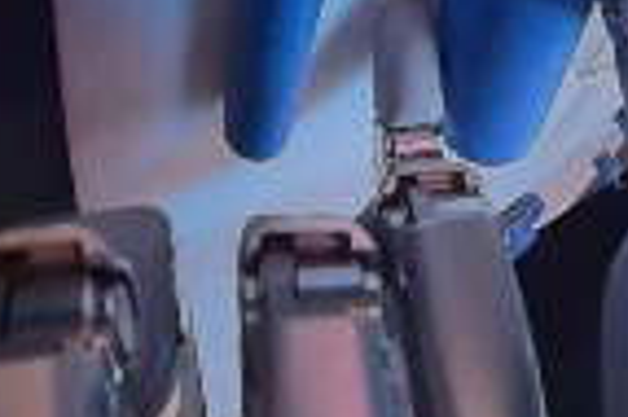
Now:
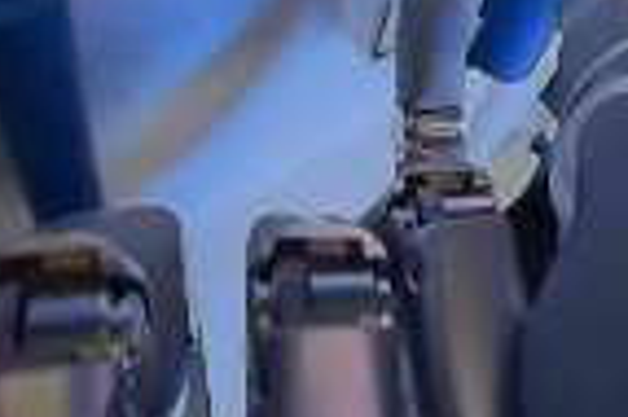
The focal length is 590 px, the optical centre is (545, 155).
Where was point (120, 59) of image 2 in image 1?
out of view
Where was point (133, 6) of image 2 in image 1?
out of view
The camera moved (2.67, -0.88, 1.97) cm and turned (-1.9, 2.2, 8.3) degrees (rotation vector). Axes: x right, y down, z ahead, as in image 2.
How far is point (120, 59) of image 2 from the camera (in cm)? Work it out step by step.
Same point in image 1: out of view, so can't triangulate
Depth by eye ≈ 9.2 cm
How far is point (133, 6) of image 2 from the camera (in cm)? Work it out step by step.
Same point in image 1: out of view, so can't triangulate
Depth by eye ≈ 8.8 cm
